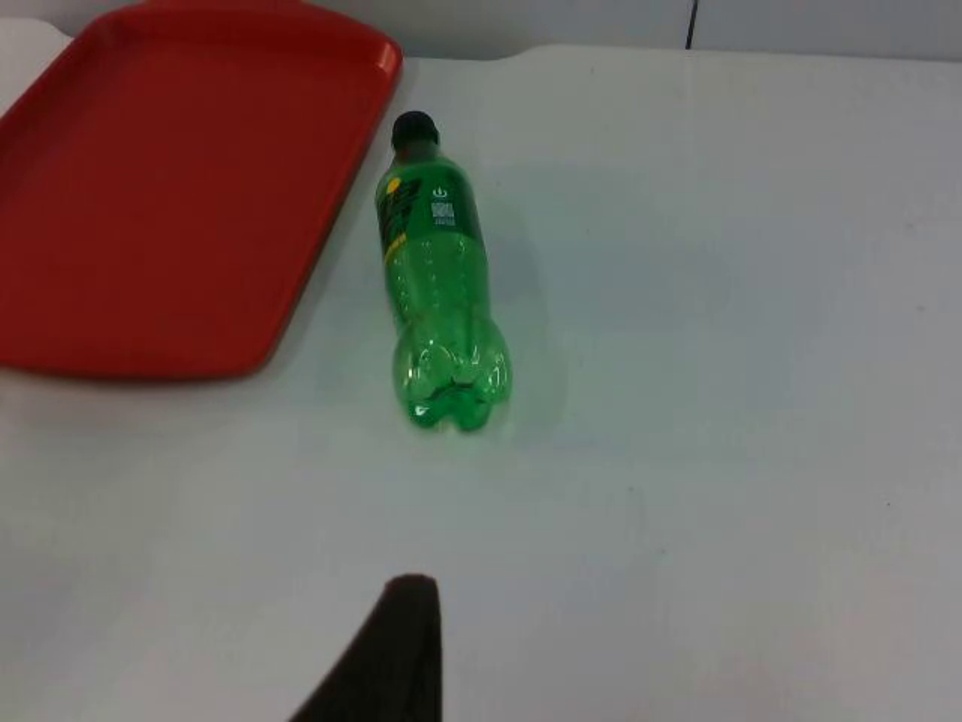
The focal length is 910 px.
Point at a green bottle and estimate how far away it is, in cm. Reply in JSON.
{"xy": [453, 367], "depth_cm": 45.7}
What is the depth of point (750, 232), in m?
0.59
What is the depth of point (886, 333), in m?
0.53
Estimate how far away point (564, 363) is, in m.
0.52
